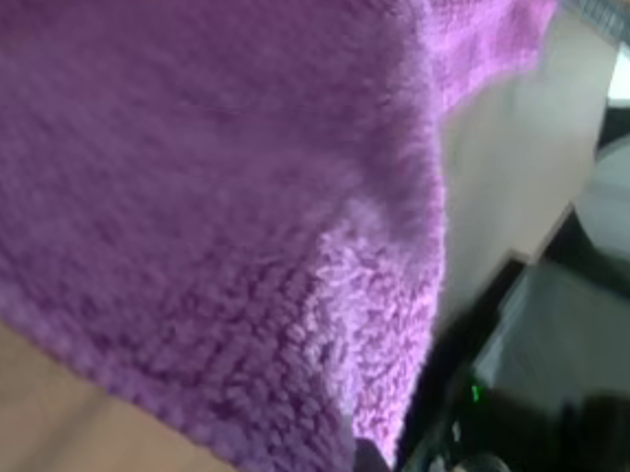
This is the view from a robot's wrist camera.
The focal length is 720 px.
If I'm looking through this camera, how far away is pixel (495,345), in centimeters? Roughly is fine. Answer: 57 cm
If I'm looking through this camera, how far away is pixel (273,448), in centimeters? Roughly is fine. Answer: 9 cm
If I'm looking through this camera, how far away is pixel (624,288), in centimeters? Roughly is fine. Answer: 195 cm
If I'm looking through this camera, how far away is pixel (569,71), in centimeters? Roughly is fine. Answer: 65 cm
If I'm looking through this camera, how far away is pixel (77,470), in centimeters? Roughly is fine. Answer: 21 cm
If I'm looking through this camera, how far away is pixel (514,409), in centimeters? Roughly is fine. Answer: 49 cm
